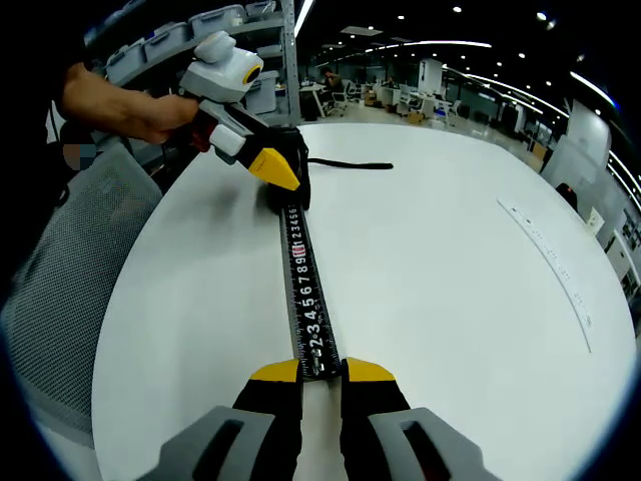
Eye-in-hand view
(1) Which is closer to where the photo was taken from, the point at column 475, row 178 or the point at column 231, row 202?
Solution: the point at column 231, row 202
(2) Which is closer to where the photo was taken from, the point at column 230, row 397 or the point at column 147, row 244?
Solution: the point at column 230, row 397
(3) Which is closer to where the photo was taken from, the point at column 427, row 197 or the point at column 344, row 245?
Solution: the point at column 344, row 245
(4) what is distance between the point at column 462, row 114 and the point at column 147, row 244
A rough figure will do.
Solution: around 610 cm
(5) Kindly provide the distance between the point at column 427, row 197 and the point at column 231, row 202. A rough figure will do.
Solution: around 26 cm
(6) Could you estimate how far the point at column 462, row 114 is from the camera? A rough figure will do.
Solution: around 356 cm
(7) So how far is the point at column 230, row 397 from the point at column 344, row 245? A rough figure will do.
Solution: around 16 cm
